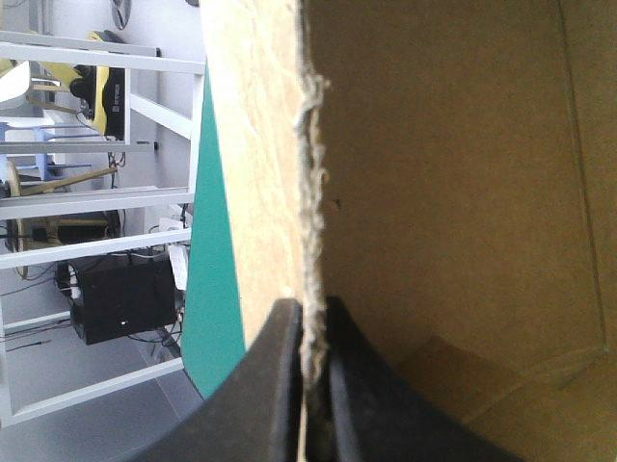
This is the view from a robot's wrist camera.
Q1. Can you see whether point [36, 289] or point [109, 256] is farther from the camera? Tell me briefly.
A1. Looks like point [36, 289].

Q2. Tell me the distance between the camera and point [280, 310]. [meters] Round it. Tell me briefly.
A2. Close to 0.1 metres.

Q3. Check whether point [89, 334] lies at a greater depth than point [82, 232]. Reply YES or NO.
A3. NO

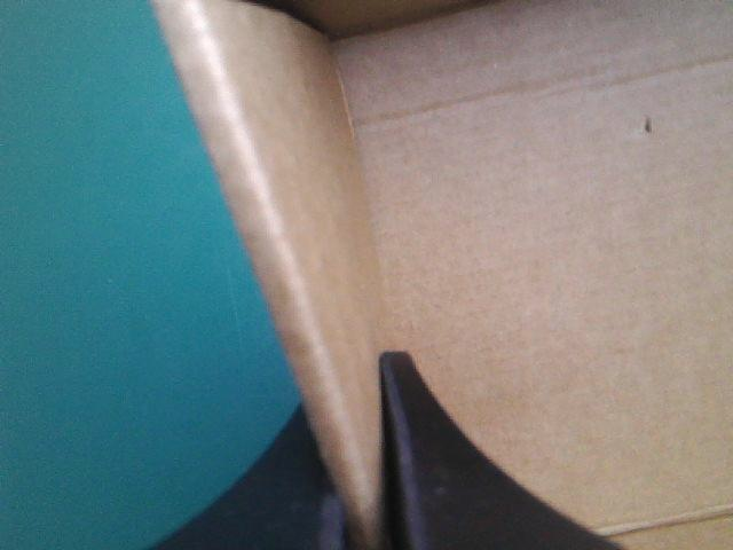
Q4. Can you see whether point [585, 391] or point [178, 244] is farther from the camera? Tell me briefly.
A4. Looks like point [178, 244].

Q5. Tell me the distance between the camera and point [62, 154]. [meters] Round it. Tell me briefly.
A5. Close to 0.4 metres.

Q6. Check whether point [131, 423] lies at a greater depth than point [477, 346]. Reply YES or NO.
A6. YES

